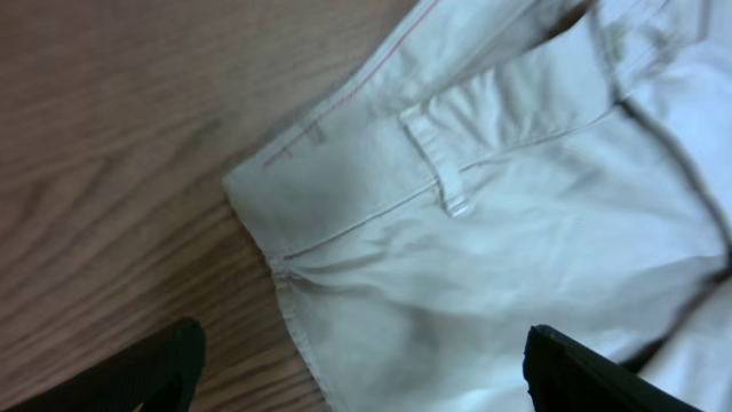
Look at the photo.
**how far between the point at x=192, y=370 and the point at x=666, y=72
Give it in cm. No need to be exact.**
27

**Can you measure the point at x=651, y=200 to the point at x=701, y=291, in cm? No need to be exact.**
6

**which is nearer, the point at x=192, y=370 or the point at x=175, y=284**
point at x=192, y=370

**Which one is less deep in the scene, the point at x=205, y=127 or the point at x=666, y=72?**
point at x=205, y=127

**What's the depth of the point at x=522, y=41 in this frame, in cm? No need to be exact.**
20

